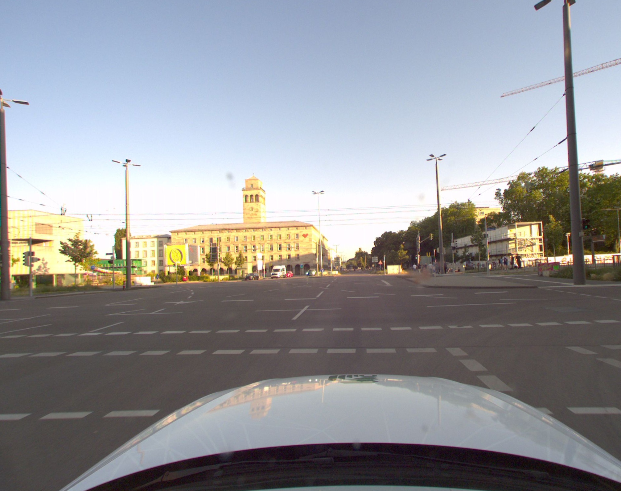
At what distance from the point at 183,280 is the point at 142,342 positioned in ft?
207

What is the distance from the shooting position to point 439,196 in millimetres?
35554

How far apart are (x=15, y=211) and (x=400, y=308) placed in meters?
72.0

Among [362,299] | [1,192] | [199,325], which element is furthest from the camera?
[1,192]

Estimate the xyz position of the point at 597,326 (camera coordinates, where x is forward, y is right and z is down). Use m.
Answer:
(5.67, 6.26, 1.74)

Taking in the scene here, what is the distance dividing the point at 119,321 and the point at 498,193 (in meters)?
81.3

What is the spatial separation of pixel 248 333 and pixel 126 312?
24.5 feet

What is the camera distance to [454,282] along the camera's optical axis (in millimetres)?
17143

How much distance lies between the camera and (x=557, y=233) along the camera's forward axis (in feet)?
111

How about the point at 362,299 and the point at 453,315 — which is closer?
the point at 453,315

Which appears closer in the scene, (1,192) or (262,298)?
(262,298)

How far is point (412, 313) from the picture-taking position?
28.2 feet

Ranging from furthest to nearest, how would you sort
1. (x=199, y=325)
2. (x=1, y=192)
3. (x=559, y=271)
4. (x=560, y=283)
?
(x=1, y=192) > (x=559, y=271) > (x=560, y=283) > (x=199, y=325)

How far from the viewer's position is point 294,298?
14.4 m

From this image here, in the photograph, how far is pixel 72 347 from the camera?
6712 millimetres

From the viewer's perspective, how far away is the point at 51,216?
6100cm

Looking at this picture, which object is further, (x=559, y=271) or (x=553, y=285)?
(x=559, y=271)

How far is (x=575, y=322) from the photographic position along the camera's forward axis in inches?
245

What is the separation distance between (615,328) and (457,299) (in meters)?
5.45

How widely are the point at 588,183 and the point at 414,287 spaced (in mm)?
69567

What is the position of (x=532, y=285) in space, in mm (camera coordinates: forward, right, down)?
(13163, 10821, 1898)

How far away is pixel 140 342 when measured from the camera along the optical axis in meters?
6.84

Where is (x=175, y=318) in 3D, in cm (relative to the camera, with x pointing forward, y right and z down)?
(1012, -424, 231)
